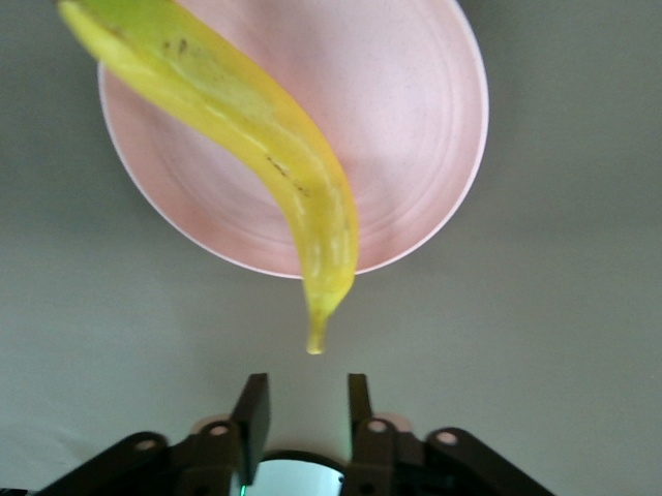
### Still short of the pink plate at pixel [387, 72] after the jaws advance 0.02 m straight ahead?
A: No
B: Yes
B

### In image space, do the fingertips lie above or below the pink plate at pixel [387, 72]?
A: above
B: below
B

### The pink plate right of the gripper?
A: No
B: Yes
B

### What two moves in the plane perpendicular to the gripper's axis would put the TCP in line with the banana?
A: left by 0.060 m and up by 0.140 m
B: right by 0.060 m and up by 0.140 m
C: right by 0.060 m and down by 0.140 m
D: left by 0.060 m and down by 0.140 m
A

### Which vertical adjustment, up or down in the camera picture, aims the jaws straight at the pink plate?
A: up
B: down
A

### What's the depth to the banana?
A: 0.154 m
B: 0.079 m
A

